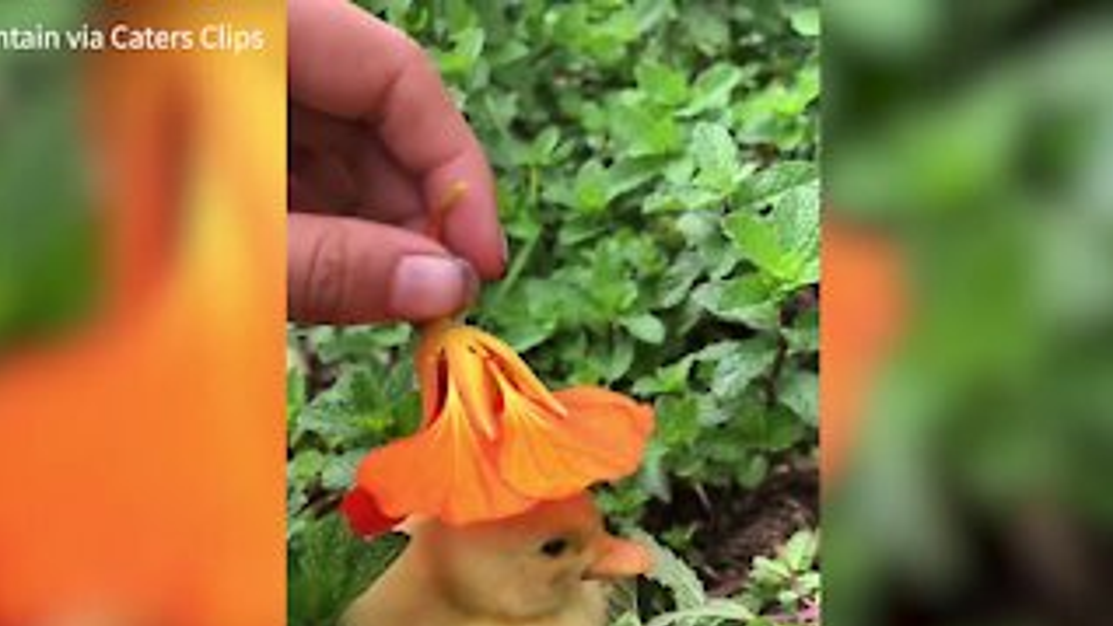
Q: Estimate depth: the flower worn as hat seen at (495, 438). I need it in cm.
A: It's about 65.3 centimeters away.
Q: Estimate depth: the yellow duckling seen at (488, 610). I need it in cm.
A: It's about 65.7 centimeters away.
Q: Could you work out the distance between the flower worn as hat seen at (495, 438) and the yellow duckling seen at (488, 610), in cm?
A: About 3.7 centimeters apart.
